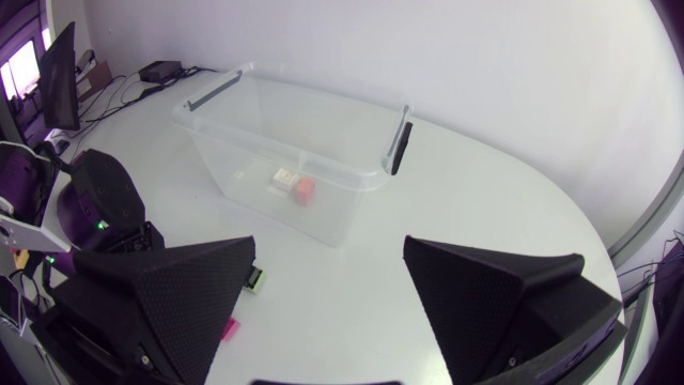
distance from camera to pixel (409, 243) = 3.8 inches
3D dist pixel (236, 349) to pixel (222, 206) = 9.1 inches
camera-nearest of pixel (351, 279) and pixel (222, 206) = pixel (351, 279)
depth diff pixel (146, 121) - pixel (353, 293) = 10.6 inches
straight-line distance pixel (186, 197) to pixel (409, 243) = 16.4 inches
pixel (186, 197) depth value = 15.2 inches
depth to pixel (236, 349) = 9.1 inches
